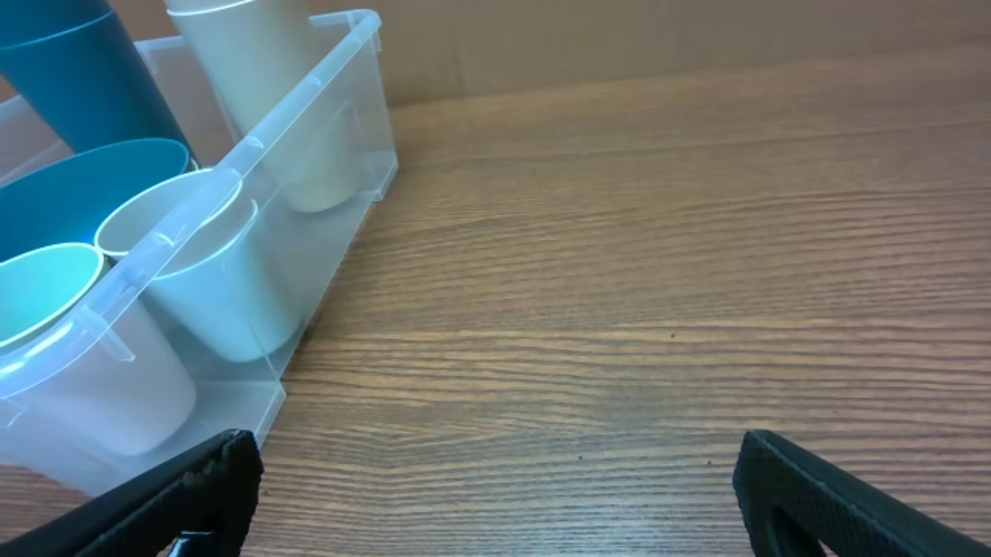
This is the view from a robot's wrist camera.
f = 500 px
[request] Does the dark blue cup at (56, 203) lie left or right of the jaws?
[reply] left
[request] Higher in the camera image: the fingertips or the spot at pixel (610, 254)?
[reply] the spot at pixel (610, 254)
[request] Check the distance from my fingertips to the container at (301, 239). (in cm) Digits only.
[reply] 26.8
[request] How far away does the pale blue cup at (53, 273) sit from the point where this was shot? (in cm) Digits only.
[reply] 25.3
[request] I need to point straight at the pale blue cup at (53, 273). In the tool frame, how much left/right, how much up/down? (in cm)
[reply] left by 22.4 / down by 3.2
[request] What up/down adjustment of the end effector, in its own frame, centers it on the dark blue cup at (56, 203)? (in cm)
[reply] down by 3.5
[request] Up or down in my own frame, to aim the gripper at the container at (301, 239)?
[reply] down
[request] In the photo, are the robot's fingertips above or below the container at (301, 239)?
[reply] below
